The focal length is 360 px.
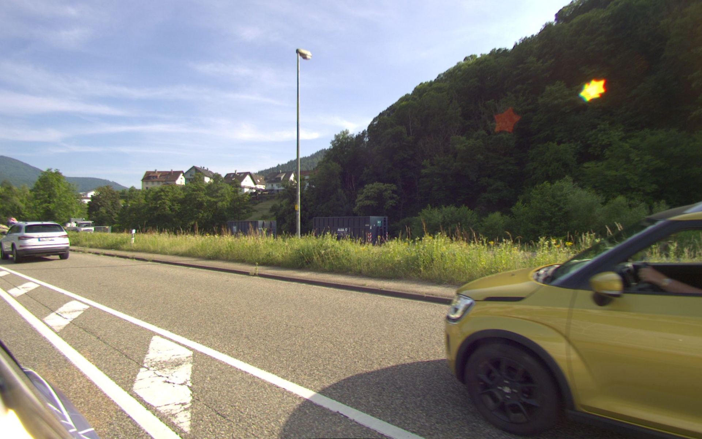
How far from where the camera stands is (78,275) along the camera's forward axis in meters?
11.1

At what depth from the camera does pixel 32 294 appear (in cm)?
806

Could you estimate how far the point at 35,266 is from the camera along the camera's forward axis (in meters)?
14.1

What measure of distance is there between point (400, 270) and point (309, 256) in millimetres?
3069

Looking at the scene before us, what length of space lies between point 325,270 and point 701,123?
8417cm

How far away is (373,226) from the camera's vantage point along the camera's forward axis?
1218 inches

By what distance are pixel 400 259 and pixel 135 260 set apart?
12.0 meters

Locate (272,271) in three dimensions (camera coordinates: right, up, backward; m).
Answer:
(-2.03, -1.43, -10.09)

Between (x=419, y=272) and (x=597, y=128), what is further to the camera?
(x=597, y=128)

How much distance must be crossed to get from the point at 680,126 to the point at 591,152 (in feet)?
51.9

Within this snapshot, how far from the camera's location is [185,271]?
11200mm

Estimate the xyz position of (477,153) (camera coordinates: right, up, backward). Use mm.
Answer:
(27738, 13349, -76762)

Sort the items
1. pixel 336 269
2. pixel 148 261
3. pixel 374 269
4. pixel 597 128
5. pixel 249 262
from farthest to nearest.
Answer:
1. pixel 597 128
2. pixel 148 261
3. pixel 249 262
4. pixel 336 269
5. pixel 374 269

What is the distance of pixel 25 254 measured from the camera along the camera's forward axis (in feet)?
44.9

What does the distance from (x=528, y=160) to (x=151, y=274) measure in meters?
81.7

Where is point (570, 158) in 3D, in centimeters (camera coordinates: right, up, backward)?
(4068, 1051, -6587)

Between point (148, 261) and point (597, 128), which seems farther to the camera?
point (597, 128)

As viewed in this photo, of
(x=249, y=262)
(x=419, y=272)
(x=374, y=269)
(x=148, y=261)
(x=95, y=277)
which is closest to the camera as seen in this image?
(x=419, y=272)

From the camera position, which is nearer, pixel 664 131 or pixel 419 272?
pixel 419 272

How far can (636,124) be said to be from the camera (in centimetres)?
6993

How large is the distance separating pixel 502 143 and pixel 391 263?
74632 mm

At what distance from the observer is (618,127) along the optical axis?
69806 millimetres

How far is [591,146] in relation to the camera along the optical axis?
6843cm
